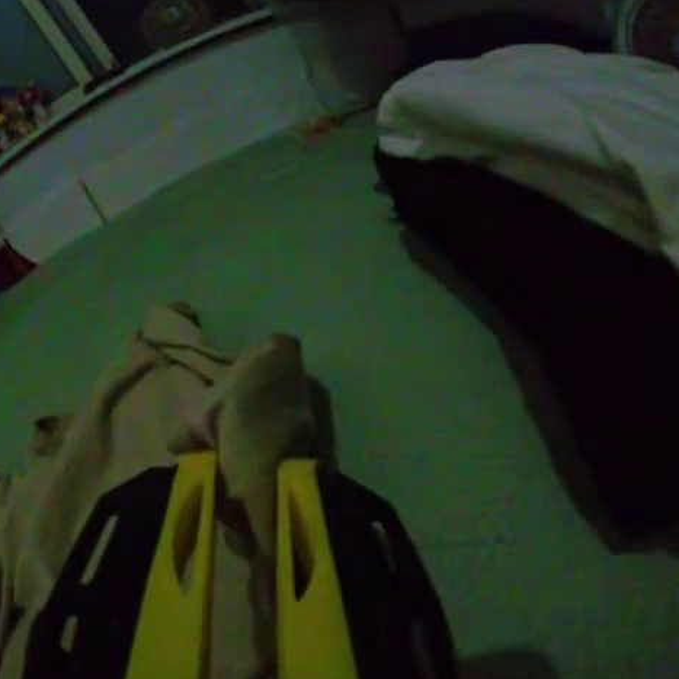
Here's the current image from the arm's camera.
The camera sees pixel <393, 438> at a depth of 0.26 m.
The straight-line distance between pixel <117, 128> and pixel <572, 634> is 2.05 m.
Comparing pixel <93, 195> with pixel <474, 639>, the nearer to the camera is pixel <474, 639>.
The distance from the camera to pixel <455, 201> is 0.29 m.
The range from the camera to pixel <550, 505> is 0.20 m.
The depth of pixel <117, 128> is 1.56 m.
